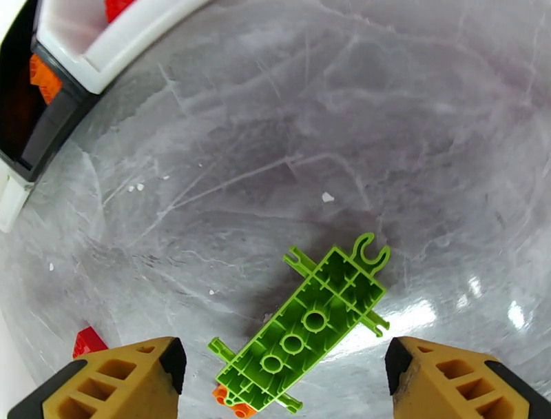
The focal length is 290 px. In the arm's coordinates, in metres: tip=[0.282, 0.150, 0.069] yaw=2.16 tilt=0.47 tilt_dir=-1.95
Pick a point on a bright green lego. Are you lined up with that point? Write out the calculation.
Bright green lego: at (335, 298)
Where the gripper would land: (309, 312)
Error right in the picture ~ 0.011 m
Error up in the picture ~ 0.006 m
Picture right, in the arm's axes = (cos(yaw), sin(yaw)) = (cos(2.16), sin(2.16)) = (-0.556, 0.831)
Picture up, in the arm's axes = (-sin(yaw), cos(yaw)) = (-0.831, -0.556)
Move = error right * picture right + error up * picture up = 0.011 * (-0.556, 0.831) + 0.006 * (-0.831, -0.556) = (-0.011, 0.006) m
New position = tip + move = (0.282, 0.150) + (-0.011, 0.006) = (0.271, 0.156) m
Distance to move = sqrt((-0.011)**2 + 0.006**2) = 0.013 m
Lined up (within 0.02 m)? 0.013 < 0.02, so yes
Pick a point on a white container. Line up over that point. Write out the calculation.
White container: at (94, 49)
Where the gripper would land: (309, 312)
Error right in the picture ~ -0.125 m
Error up in the picture ~ 0.145 m
Picture right, in the arm's axes = (cos(yaw), sin(yaw)) = (cos(2.16), sin(2.16)) = (-0.556, 0.831)
Picture up, in the arm's axes = (-sin(yaw), cos(yaw)) = (-0.831, -0.556)
Move = error right * picture right + error up * picture up = -0.125 * (-0.556, 0.831) + 0.145 * (-0.831, -0.556) = (-0.051, -0.184) m
New position = tip + move = (0.282, 0.150) + (-0.051, -0.184) = (0.231, -0.034) m
Distance to move = sqrt((-0.051)**2 + (-0.184)**2) = 0.191 m
Lined up already (within 0.02 m)? 0.191 >= 0.02, so no
